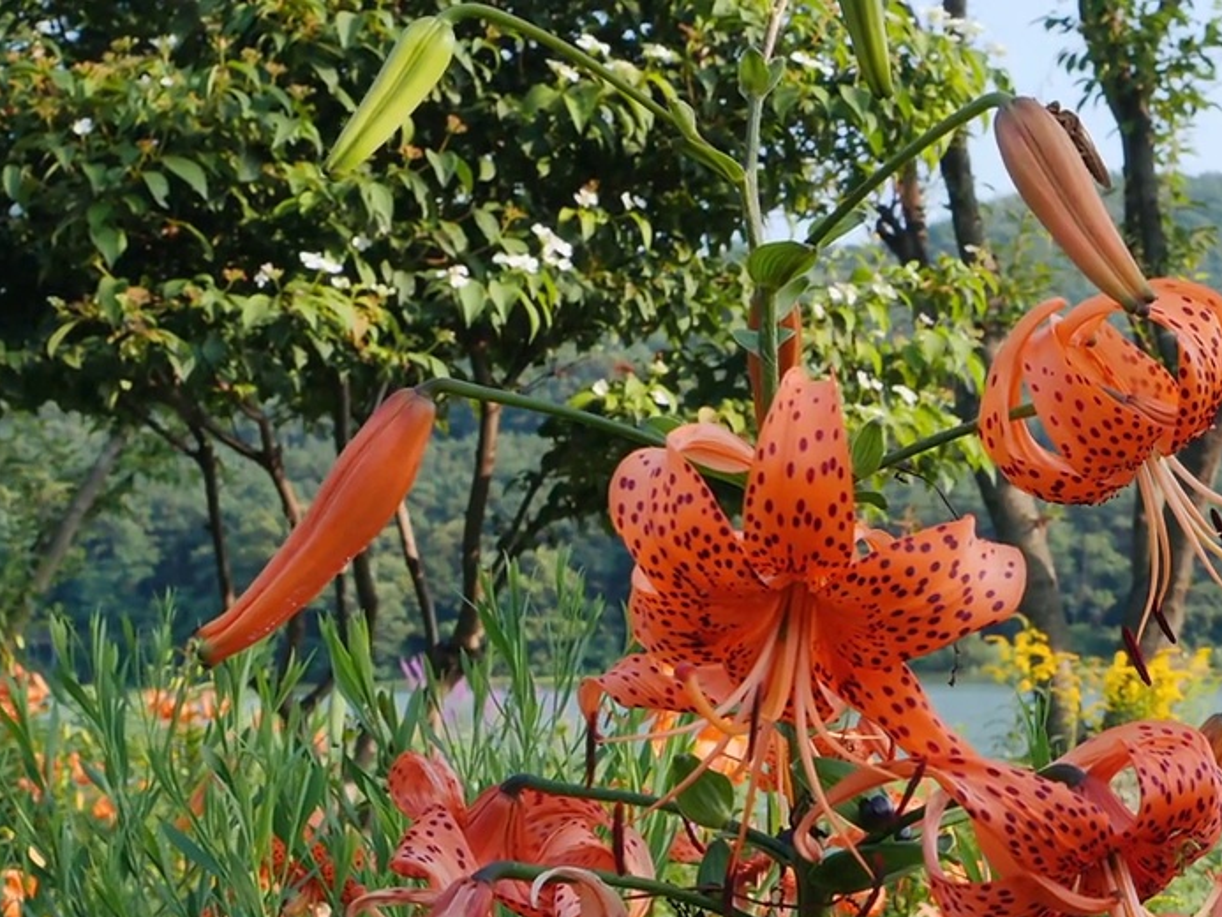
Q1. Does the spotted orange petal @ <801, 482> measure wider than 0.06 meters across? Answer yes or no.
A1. No

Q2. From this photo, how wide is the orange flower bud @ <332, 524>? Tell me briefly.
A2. The real-world width of the orange flower bud @ <332, 524> is close to 0.016 meters.

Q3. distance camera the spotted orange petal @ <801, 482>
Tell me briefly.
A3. Relative to the camera, the spotted orange petal @ <801, 482> sits at a depth of 0.624 meters.

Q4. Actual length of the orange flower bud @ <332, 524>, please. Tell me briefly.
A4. The longest measurement of the orange flower bud @ <332, 524> is around 0.083 meters.

